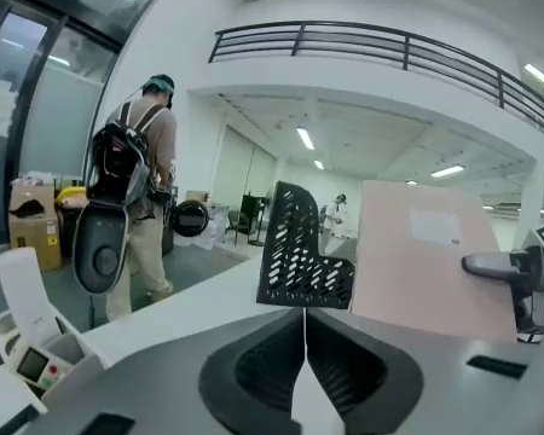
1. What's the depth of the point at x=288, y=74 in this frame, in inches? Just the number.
78.8
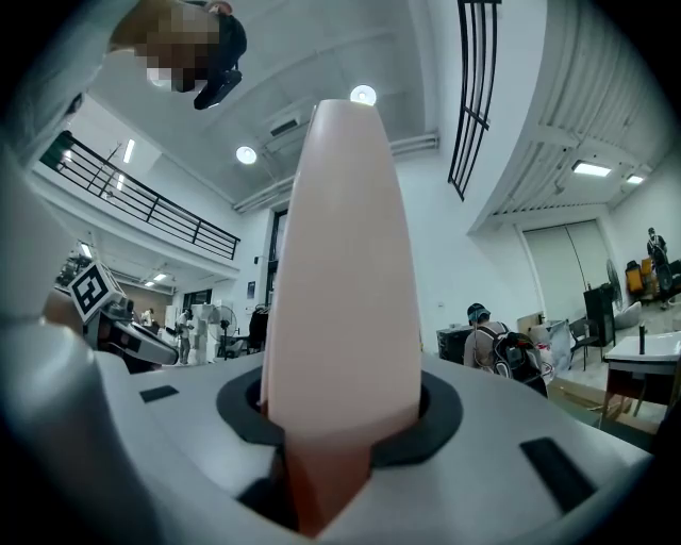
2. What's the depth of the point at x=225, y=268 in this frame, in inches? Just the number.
158.2
